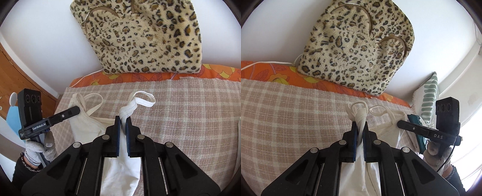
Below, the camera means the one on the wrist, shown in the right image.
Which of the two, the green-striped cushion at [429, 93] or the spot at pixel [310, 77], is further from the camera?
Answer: The green-striped cushion at [429, 93], it's more distant.
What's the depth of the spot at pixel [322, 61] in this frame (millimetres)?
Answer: 233 mm from the camera.
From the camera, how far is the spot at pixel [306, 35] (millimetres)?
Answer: Maybe 198 mm.
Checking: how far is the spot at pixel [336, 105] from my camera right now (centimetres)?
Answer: Roughly 24.8 cm.
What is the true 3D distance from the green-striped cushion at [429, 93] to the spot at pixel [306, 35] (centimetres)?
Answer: My estimate is 93.6 cm.
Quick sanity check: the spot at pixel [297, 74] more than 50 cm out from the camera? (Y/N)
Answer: N
